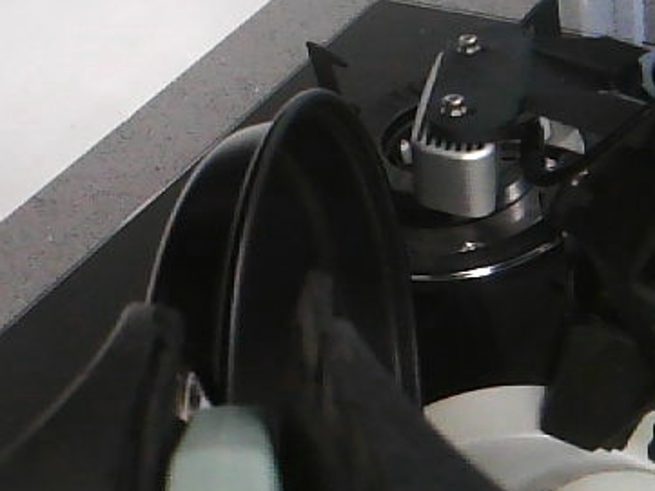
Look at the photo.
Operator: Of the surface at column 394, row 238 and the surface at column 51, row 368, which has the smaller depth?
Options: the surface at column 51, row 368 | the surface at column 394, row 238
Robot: the surface at column 394, row 238
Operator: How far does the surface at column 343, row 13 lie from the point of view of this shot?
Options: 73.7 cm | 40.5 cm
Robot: 73.7 cm
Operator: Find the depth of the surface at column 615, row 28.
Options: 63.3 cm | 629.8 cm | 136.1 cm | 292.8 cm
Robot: 63.3 cm
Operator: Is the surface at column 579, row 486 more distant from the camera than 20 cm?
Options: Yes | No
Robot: Yes
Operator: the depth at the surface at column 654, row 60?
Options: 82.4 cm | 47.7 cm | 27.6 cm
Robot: 27.6 cm
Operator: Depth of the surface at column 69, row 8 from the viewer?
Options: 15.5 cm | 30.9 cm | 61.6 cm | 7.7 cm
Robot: 61.6 cm
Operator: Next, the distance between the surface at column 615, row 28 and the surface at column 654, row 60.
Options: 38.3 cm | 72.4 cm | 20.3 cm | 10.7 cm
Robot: 38.3 cm
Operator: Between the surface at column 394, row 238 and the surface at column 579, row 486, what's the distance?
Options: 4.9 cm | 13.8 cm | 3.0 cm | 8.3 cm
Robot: 13.8 cm
